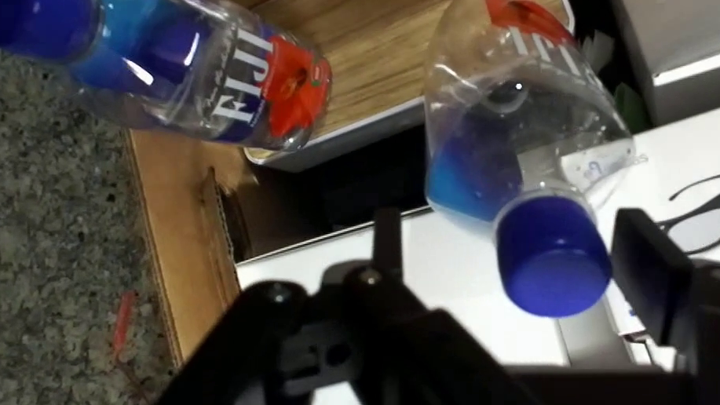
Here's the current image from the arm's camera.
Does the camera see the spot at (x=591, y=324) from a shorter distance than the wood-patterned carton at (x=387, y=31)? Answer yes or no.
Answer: Yes
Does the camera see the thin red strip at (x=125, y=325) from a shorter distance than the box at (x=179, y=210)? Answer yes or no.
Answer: No
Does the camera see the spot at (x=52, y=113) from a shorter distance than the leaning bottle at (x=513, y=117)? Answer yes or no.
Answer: No
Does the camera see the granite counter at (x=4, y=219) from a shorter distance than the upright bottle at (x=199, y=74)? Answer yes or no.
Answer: No
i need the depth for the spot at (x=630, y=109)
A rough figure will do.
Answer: ~30 centimeters
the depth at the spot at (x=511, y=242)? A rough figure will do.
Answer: ~16 centimeters
